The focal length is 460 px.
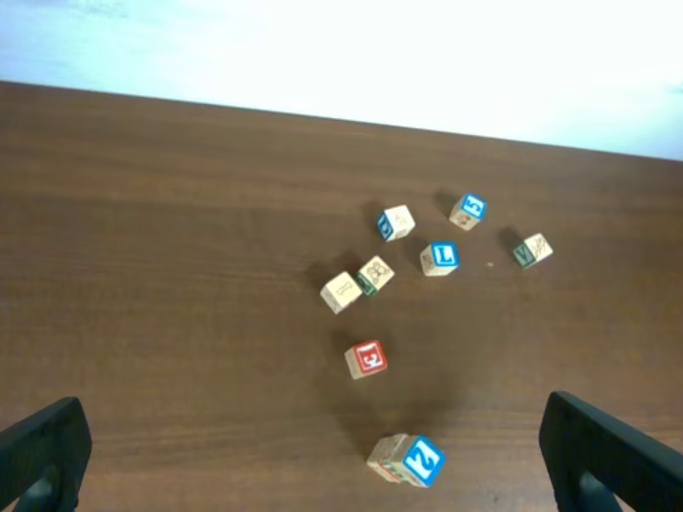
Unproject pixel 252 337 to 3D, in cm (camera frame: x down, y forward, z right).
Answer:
(8.6, 48.1, -9.4)

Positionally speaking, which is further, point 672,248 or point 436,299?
point 672,248

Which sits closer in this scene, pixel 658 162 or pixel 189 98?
pixel 189 98

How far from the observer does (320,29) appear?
0.497 metres

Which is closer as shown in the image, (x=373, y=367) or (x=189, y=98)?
(x=373, y=367)

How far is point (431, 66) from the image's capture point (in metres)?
0.556

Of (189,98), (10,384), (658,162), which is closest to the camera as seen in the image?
(10,384)

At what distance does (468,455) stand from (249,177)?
15.72 inches

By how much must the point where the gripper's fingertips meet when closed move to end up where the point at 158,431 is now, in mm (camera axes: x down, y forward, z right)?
(131, 327, -166)

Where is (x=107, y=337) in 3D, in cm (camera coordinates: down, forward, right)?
(8.1, 44.3, -23.1)

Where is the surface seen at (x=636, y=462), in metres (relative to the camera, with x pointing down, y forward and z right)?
(0.031, 0.070, 0.044)

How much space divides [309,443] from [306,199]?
278mm

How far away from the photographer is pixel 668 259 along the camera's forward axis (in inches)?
27.02

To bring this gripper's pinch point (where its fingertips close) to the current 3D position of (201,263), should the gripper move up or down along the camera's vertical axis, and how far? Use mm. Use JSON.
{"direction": "up", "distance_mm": 25}

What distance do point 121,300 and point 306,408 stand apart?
0.717 ft

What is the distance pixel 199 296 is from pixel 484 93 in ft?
1.440

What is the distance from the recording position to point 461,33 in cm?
51.6

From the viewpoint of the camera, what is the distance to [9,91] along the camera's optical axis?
52.0 centimetres

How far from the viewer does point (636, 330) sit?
0.617 metres

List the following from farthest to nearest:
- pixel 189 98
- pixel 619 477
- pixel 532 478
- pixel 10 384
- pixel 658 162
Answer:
1. pixel 658 162
2. pixel 189 98
3. pixel 532 478
4. pixel 10 384
5. pixel 619 477

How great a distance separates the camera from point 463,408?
1.678 ft

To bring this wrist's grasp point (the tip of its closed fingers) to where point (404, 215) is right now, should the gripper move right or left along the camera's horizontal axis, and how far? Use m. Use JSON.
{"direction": "right", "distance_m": 0.081}

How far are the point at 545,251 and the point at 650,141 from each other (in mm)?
314

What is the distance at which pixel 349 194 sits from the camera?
586mm

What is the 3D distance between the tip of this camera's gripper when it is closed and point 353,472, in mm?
403

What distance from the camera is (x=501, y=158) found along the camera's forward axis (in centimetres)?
68.0

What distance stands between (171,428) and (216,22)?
413 mm
